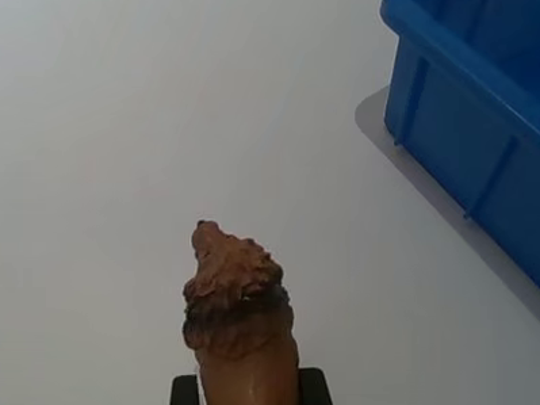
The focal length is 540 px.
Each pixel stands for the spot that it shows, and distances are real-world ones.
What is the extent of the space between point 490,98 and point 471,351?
0.299ft

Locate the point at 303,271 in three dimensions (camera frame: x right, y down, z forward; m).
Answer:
(0.013, 0.028, 0.217)

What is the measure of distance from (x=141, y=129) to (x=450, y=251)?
0.497 feet

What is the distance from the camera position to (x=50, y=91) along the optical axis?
10.80 inches

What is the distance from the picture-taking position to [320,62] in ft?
0.93

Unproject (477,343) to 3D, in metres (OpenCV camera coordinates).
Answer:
(0.076, 0.052, 0.201)

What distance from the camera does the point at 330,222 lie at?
230mm

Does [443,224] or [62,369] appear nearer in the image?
[62,369]

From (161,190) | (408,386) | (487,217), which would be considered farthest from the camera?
(161,190)

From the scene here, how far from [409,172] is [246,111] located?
0.08 m

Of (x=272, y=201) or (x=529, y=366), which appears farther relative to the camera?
(x=272, y=201)

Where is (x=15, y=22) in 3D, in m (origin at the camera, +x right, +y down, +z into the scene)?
(-0.152, -0.108, 0.308)

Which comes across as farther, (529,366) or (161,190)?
(161,190)

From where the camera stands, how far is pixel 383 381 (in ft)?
0.64

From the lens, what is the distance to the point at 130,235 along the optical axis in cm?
22.7

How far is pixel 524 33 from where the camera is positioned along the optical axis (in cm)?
26.4

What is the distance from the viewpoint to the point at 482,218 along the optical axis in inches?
8.70

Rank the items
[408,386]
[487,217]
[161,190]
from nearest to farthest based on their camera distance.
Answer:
[408,386]
[487,217]
[161,190]

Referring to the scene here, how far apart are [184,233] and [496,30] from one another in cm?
16.6

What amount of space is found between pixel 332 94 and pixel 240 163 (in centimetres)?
6.2

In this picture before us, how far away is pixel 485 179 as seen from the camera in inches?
8.12

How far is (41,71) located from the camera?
0.929 ft

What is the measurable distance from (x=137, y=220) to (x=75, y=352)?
2.44 inches
